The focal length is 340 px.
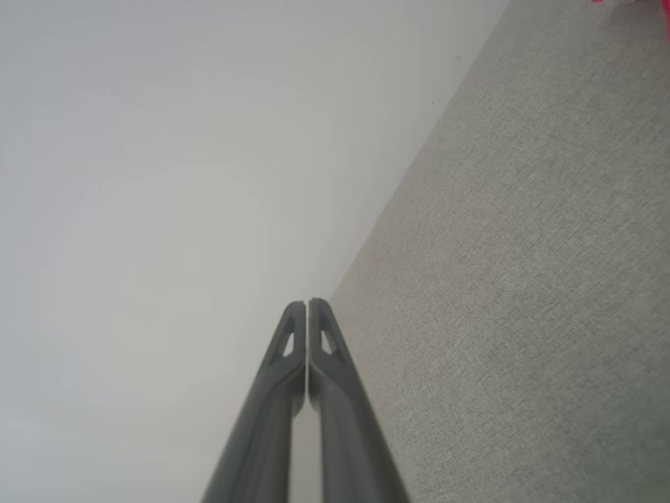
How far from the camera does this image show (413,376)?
26.6cm

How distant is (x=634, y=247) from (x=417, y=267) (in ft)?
0.54

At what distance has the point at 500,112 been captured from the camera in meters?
0.29

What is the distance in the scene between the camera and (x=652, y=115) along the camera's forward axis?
0.571ft

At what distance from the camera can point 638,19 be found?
19.9 centimetres

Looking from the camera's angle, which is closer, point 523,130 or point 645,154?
point 645,154

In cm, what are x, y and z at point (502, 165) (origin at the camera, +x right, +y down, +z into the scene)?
(12.0, -6.2, 26.0)

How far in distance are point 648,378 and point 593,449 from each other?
37 mm

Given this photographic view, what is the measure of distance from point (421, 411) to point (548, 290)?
0.12 m

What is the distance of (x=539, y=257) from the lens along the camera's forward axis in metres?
0.20

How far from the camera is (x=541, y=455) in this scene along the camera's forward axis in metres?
0.17

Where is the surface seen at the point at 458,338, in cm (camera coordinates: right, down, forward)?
(8.1, 5.8, 23.8)

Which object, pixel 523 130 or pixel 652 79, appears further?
pixel 523 130

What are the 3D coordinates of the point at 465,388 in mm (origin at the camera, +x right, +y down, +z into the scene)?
(80, 84, 219)

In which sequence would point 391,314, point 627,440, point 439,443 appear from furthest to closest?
1. point 391,314
2. point 439,443
3. point 627,440

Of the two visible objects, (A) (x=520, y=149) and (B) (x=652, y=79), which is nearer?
(B) (x=652, y=79)

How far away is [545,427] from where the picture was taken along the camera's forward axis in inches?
6.79

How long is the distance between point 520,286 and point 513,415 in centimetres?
7.0

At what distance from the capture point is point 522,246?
0.22 m

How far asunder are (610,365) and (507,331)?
55mm

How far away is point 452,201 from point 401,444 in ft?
0.64

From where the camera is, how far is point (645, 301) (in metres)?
0.15

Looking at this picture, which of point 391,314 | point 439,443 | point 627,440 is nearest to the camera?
point 627,440
